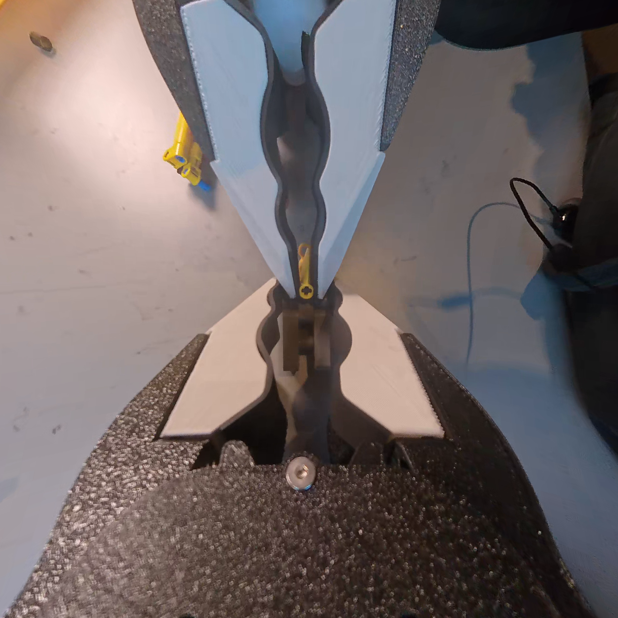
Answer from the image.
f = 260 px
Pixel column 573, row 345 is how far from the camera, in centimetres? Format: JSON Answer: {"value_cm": 15.2}
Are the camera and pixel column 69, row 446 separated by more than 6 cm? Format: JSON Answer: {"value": true}
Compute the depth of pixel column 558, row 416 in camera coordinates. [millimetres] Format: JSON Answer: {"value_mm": 146}
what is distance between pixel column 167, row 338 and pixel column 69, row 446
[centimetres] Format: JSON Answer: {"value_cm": 7.2}
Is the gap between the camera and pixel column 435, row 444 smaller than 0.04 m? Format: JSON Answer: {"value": false}
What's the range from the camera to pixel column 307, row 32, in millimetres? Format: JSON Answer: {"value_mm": 97}
